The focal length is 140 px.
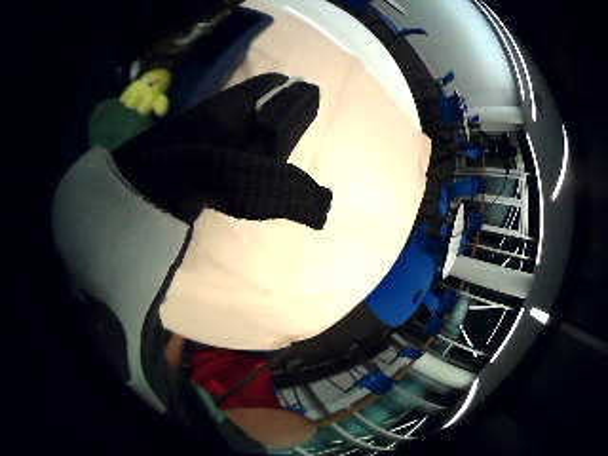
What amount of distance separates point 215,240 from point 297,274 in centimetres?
18.1

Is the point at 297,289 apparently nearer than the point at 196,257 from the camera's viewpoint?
No

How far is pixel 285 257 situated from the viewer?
28.3 cm

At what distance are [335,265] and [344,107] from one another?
0.382 metres

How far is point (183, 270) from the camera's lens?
193mm

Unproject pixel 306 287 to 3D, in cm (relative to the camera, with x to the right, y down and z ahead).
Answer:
(-0.4, 16.3, 32.1)

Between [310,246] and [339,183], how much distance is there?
0.494 feet

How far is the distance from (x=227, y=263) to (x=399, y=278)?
0.776m

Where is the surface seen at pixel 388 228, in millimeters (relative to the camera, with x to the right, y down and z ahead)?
(262, 31, 432)

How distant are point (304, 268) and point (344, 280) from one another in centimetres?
14.1

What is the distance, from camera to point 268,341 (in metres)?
0.299

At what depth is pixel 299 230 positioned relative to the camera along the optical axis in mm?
285

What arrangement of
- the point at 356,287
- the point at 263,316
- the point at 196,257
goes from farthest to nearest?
the point at 356,287 → the point at 263,316 → the point at 196,257

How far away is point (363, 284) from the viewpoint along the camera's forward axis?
423 mm

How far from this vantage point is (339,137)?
0.281 meters

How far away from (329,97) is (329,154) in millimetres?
133

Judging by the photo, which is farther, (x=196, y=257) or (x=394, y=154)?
(x=394, y=154)

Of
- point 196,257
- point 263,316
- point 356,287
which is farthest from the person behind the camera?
point 356,287

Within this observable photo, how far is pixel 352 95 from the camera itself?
271 mm

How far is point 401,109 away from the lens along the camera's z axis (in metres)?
0.359

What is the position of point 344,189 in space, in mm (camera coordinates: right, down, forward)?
(82, -69, 316)

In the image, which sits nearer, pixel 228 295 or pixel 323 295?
pixel 228 295

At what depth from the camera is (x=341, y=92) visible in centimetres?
25.5
